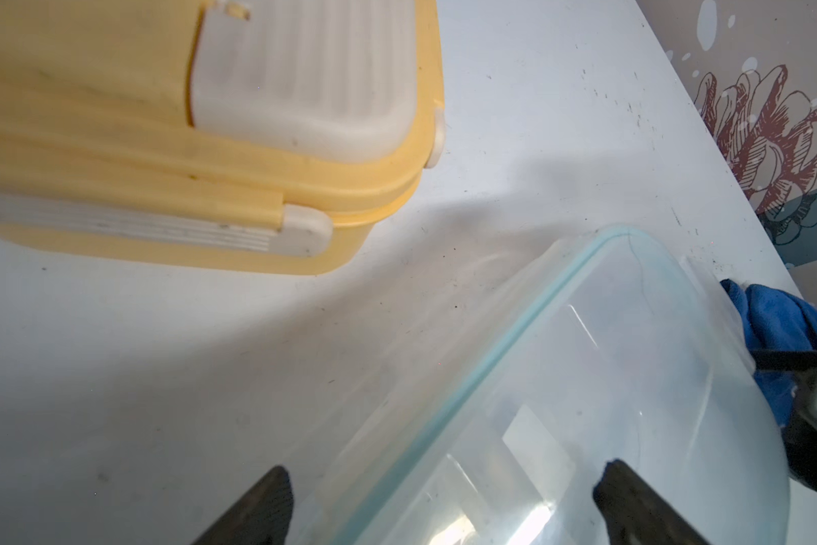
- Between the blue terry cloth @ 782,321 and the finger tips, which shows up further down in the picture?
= the finger tips
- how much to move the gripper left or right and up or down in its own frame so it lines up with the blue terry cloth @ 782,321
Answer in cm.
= right: 32.0; down: 8.6
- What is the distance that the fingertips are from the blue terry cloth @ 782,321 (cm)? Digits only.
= 39.2
